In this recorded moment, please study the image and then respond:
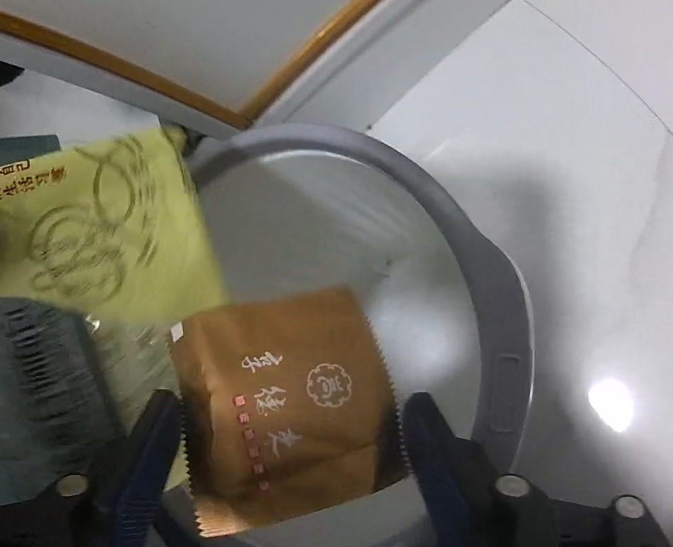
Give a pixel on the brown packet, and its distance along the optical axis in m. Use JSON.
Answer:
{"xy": [287, 388], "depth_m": 0.110}

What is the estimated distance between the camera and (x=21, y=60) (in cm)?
17.2

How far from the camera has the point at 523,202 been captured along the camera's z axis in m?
0.334

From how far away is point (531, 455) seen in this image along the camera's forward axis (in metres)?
0.314

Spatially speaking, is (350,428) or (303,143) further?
(303,143)

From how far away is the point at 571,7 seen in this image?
304mm

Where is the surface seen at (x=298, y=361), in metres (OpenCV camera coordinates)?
(-0.010, 0.024, 0.114)

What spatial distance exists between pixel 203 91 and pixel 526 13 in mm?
307

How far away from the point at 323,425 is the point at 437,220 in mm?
91

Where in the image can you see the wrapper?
(100, 220)

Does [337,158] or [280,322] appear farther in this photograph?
[337,158]

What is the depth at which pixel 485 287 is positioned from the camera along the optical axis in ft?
0.480

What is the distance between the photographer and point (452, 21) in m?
0.317

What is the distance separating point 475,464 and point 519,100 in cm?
34.4

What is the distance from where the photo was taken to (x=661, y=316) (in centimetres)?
26.8

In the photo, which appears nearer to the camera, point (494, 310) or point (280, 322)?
point (280, 322)

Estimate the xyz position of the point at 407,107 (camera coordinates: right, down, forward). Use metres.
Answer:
(0.071, -0.159, 0.390)

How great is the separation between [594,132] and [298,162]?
0.265 metres

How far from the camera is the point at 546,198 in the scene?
0.324m
